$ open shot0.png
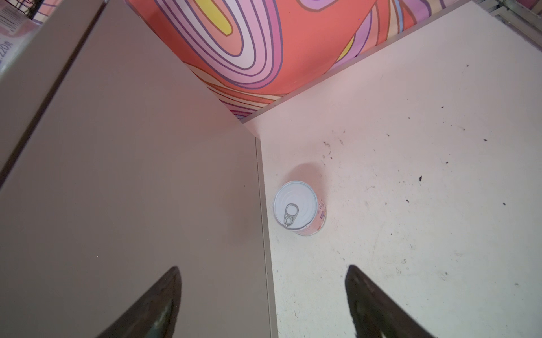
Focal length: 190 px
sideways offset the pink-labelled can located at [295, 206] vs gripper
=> right: 0.059 m
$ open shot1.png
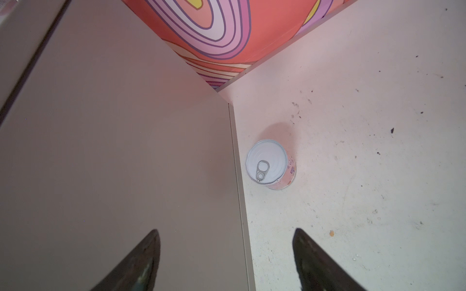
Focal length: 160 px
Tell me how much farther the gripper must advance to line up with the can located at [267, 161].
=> 0.173 m
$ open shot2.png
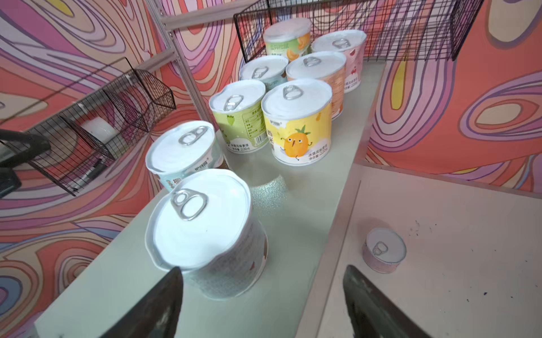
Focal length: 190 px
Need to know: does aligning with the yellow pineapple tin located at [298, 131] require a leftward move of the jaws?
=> no
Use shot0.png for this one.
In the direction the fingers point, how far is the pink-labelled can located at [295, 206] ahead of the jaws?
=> 0.179 m
